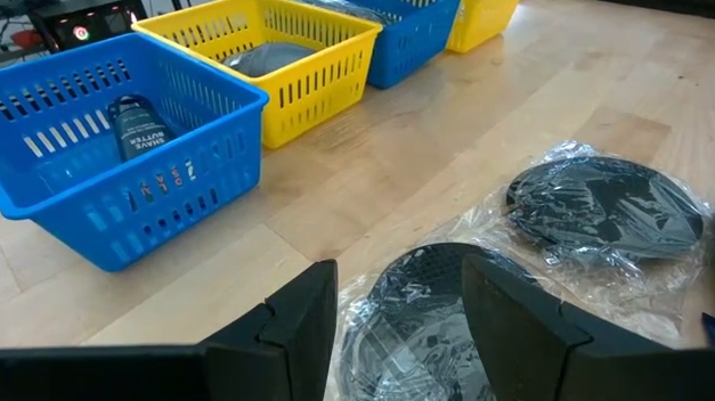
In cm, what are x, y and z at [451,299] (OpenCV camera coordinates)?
(4.0, 4.2, 15.6)

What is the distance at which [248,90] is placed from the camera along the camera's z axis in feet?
0.620

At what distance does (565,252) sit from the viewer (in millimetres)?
171

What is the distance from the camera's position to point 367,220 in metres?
0.195

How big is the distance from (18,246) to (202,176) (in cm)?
10.6

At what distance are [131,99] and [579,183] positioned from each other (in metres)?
0.284

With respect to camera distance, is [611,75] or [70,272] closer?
[70,272]

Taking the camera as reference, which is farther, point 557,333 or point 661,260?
point 661,260

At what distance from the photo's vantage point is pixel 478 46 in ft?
1.197

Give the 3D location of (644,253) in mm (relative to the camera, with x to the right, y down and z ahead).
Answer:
(131, 24, 165)

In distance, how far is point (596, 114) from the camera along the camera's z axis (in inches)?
10.42

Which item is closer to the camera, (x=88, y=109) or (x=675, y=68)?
(x=88, y=109)

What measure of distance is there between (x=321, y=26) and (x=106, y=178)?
199 mm

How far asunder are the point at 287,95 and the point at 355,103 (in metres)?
0.073

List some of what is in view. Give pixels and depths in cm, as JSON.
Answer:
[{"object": "wrapped dark disc", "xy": [422, 325], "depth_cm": 14.8}]

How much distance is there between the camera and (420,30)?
289 mm

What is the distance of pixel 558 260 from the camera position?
17.0 centimetres

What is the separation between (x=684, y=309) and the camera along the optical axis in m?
0.150
